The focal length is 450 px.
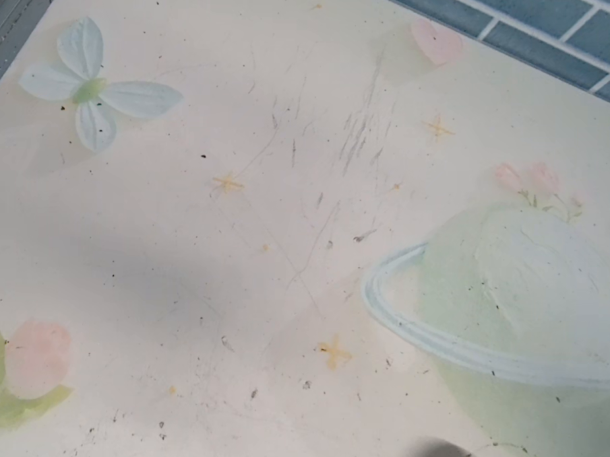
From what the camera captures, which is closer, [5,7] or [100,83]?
[100,83]

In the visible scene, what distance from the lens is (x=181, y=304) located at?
28.7 cm

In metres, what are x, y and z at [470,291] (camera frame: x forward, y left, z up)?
(0.377, -0.117, -0.047)

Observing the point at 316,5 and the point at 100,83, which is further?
the point at 316,5

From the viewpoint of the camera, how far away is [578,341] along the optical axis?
1.298ft

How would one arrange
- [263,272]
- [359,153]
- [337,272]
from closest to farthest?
[263,272]
[337,272]
[359,153]

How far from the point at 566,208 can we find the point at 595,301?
0.252 feet

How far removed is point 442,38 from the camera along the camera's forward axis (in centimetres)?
49.0

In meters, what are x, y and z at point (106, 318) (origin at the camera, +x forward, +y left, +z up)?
(0.265, 0.126, -0.053)

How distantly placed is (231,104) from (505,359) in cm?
27.1

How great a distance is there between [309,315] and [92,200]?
0.552ft

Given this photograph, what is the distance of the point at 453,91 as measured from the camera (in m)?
0.464

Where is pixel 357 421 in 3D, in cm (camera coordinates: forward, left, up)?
(30.1, -3.1, -11.9)

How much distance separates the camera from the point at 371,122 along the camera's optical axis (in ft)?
1.362

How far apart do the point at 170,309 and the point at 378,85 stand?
0.267 meters

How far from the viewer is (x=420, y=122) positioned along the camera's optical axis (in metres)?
0.434

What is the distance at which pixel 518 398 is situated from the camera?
1.162 feet

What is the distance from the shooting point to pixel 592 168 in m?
0.484

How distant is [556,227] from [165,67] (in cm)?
34.5

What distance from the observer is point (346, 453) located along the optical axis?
0.289 m

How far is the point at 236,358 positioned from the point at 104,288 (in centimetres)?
9.6

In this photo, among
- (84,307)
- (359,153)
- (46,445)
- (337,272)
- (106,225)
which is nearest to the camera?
(46,445)

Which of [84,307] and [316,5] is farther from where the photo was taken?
[316,5]
